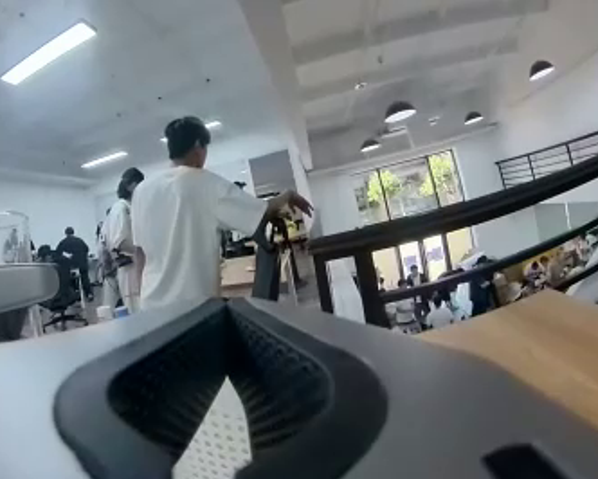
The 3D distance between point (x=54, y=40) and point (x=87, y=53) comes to 1.6 meters.
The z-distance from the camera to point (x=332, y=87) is 5.0 meters.
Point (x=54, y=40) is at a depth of 1.2 meters.
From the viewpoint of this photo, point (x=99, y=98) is 3.3 meters away.
